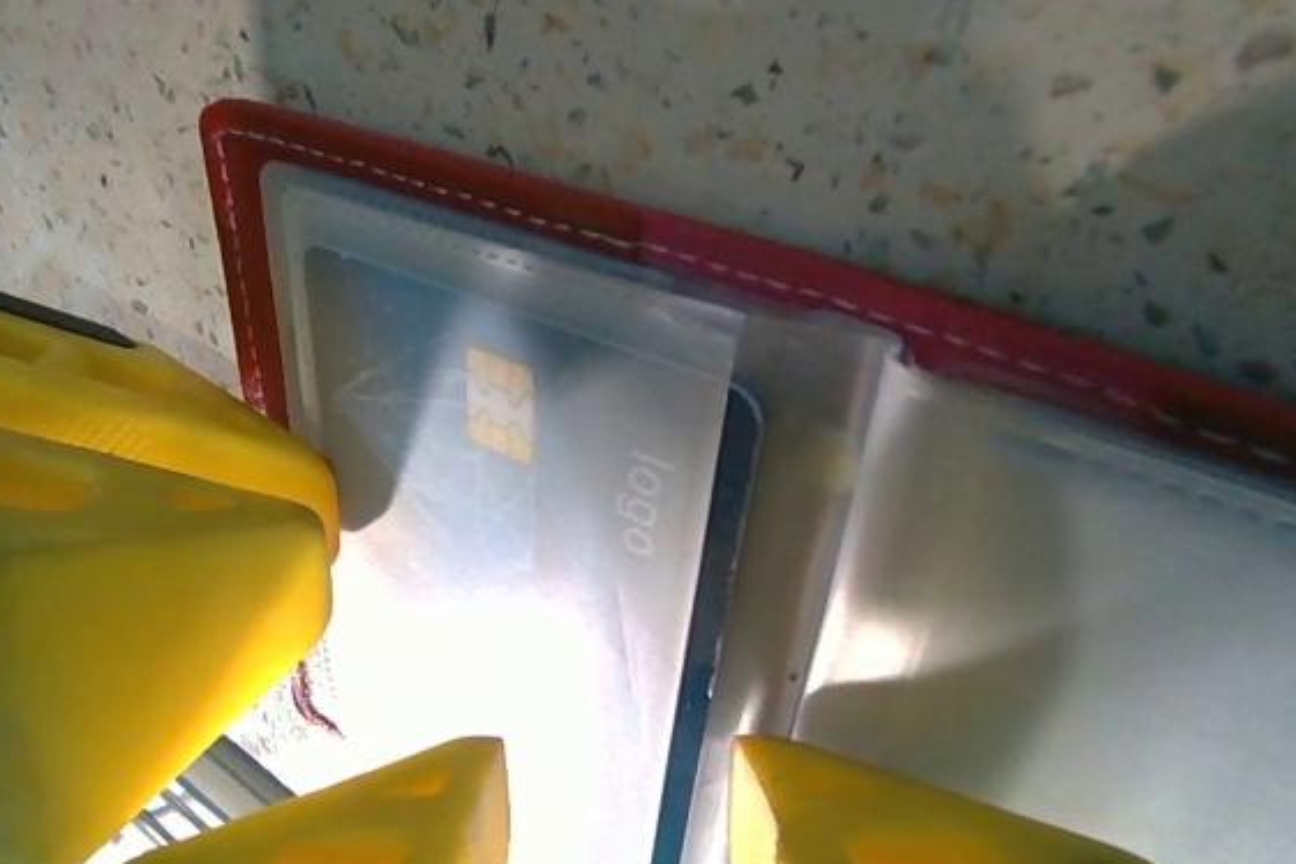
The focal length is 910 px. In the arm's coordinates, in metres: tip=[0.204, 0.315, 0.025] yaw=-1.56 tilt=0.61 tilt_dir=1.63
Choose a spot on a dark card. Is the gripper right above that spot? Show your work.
Dark card: at (705, 645)
Where the gripper would land: (662, 729)
Gap right in the picture ≈ 0.005 m
Gap up in the picture ≈ 0.014 m
Picture right, in the arm's axes = (cos(yaw), sin(yaw)) = (cos(-1.56), sin(-1.56)) = (0.011, -1.000)
Picture up, in the arm's axes = (-sin(yaw), cos(yaw)) = (1.000, 0.011)
Move = gap right × picture right + gap up × picture up = 0.005 × (0.011, -1.000) + 0.014 × (1.000, 0.011) = (0.014, -0.005) m
Target = tip + move = (0.204, 0.315) + (0.014, -0.005) = (0.218, 0.310) m
Distance to move = √(0.014² + (-0.005)²) = 0.015 m
Lined up (within 0.02 m)? 0.015 < 0.02, so yes
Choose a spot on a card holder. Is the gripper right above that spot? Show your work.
Card holder: at (555, 225)
Where the gripper would land: (662, 729)
Gap right in the picture ≈ -0.014 m
Gap up in the picture ≈ 0.053 m
Picture right, in the arm's axes = (cos(yaw), sin(yaw)) = (cos(-1.56), sin(-1.56)) = (0.011, -1.000)
Picture up, in the arm's axes = (-sin(yaw), cos(yaw)) = (1.000, 0.011)
Move = gap right × picture right + gap up × picture up = -0.014 × (0.011, -1.000) + 0.053 × (1.000, 0.011) = (0.053, 0.015) m
Target = tip + move = (0.204, 0.315) + (0.053, 0.015) = (0.257, 0.330) m
Distance to move = √(0.053² + 0.015²) = 0.055 m
Lined up (within 0.02 m)? 0.055 ≥ 0.02, so no
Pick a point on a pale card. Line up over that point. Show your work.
Pale card: at (520, 495)
Where the gripper would land: (662, 729)
Gap right in the picture ≈ -0.018 m
Gap up in the picture ≈ 0.025 m
Picture right, in the arm's axes = (cos(yaw), sin(yaw)) = (cos(-1.56), sin(-1.56)) = (0.011, -1.000)
Picture up, in the arm's axes = (-sin(yaw), cos(yaw)) = (1.000, 0.011)
Move = gap right × picture right + gap up × picture up = -0.018 × (0.011, -1.000) + 0.025 × (1.000, 0.011) = (0.025, 0.018) m
Target = tip + move = (0.204, 0.315) + (0.025, 0.018) = (0.229, 0.333) m
Distance to move = √(0.025² + 0.018²) = 0.031 m
Lined up before the move (within 0.02 m)? 0.031 ≥ 0.02, so no
